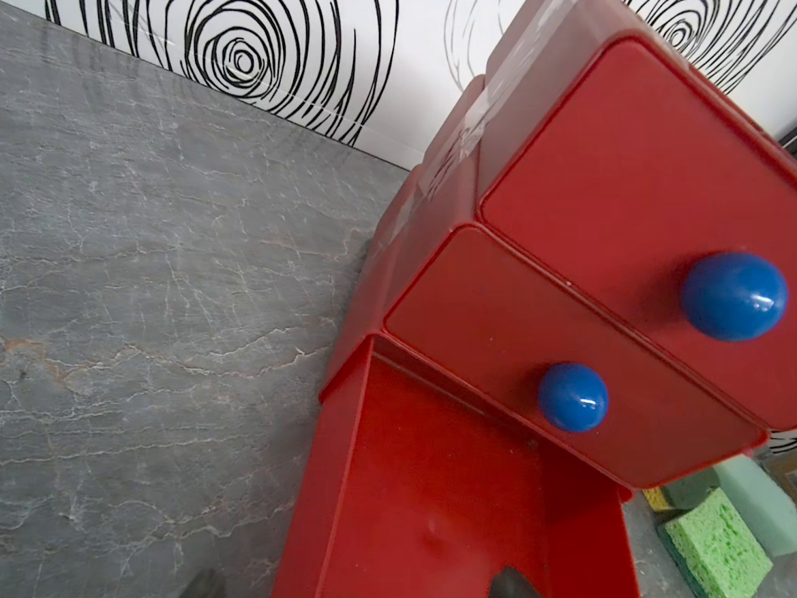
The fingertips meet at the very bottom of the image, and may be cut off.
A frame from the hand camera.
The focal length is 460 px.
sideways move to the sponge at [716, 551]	0.30 m right
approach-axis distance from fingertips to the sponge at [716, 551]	0.20 m
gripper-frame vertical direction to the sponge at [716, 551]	down
